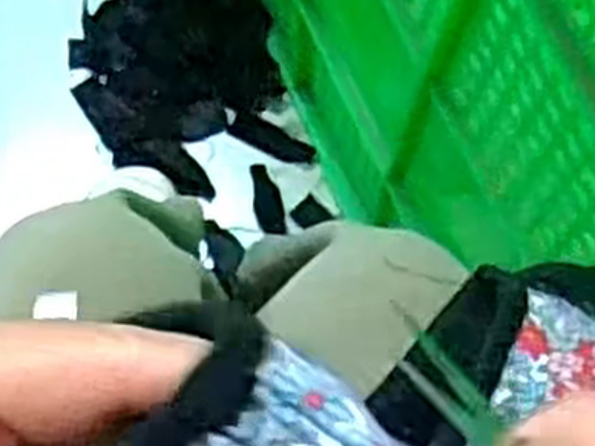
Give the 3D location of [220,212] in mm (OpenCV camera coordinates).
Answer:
(-62, -8, 937)

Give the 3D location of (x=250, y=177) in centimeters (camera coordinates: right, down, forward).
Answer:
(-3.7, -3.7, 94.4)

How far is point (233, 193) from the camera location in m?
0.942

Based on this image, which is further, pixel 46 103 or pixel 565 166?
pixel 46 103

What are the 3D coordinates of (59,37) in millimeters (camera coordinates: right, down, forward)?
(-196, -152, 970)

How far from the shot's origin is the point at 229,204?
94.0 cm

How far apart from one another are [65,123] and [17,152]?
1.77 inches

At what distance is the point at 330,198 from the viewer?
941 millimetres

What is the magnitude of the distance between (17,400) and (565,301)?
0.793ft

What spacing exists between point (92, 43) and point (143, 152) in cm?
10.4

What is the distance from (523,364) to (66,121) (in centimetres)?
64.2

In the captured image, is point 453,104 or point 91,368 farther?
point 453,104

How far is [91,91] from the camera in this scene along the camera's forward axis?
961 mm

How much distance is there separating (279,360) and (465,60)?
40.9cm

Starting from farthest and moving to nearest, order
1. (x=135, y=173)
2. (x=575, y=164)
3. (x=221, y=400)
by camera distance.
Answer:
(x=135, y=173), (x=575, y=164), (x=221, y=400)

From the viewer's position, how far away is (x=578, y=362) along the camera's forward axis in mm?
386

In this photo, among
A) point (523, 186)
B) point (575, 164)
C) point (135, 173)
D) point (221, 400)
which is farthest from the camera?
point (135, 173)

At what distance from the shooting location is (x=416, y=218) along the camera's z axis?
795 mm

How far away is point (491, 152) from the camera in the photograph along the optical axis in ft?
2.012

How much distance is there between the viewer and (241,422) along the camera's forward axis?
8.02 inches

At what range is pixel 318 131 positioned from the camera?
3.088 ft

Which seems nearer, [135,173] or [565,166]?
[565,166]

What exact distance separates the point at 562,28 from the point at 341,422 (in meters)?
0.320
